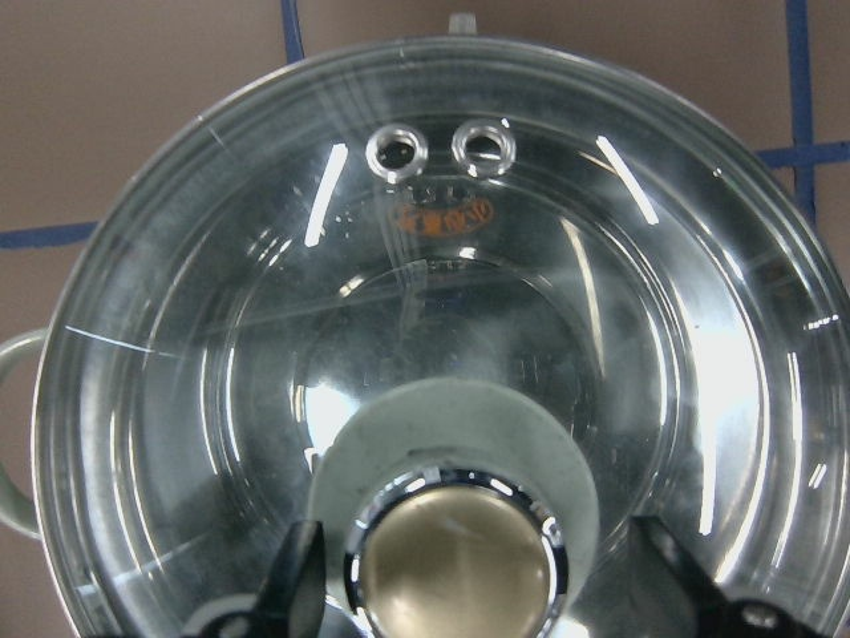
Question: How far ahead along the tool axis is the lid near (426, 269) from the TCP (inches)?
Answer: 4.5 inches

